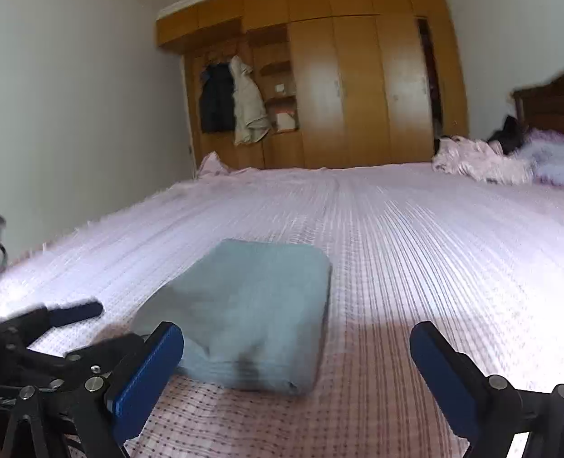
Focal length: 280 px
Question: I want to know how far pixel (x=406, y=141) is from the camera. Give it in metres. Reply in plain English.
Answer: From the viewpoint of this photo, pixel (x=406, y=141) is 2.26 m away.

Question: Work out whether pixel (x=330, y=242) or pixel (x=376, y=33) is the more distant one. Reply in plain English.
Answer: Seen from the camera, of pixel (x=330, y=242) and pixel (x=376, y=33) the further one is pixel (x=376, y=33).

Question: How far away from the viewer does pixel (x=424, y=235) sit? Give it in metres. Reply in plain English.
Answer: Looking through the camera, pixel (x=424, y=235) is about 0.41 m away.

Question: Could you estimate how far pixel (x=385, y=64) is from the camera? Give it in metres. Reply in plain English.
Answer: From the lens, pixel (x=385, y=64) is about 2.09 m away.

